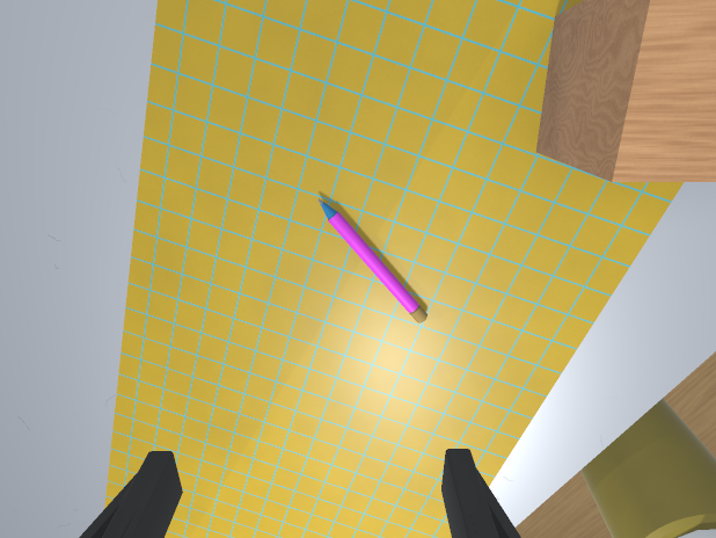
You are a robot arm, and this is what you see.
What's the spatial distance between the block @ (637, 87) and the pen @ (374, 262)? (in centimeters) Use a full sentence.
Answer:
Measured in 3D, the distance from the block @ (637, 87) to the pen @ (374, 262) is 13.4 centimeters.
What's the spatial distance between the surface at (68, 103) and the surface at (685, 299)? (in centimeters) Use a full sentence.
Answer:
Measured in 3D, the distance from the surface at (68, 103) to the surface at (685, 299) is 33.6 centimeters.
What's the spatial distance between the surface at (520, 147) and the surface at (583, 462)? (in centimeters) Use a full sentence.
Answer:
Measured in 3D, the distance from the surface at (520, 147) to the surface at (583, 462) is 20.3 centimeters.
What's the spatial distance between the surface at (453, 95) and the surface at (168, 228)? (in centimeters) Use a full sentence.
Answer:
Measured in 3D, the distance from the surface at (453, 95) to the surface at (168, 228) is 16.7 centimeters.
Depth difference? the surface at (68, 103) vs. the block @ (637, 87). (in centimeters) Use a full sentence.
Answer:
From the viewpoint, the surface at (68, 103) is farther than the block @ (637, 87) by approximately 9.7 centimeters.
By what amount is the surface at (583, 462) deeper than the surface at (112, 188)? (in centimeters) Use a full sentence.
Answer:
The front-to-back separation from the surface at (112, 188) back to the surface at (583, 462) is 3.7 centimeters.
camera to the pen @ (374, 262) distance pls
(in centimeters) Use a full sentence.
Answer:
The pen @ (374, 262) sits 22.2 centimeters from the camera.
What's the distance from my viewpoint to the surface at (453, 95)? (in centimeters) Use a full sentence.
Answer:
From the viewpoint of this photo, the surface at (453, 95) is 19.4 centimeters away.
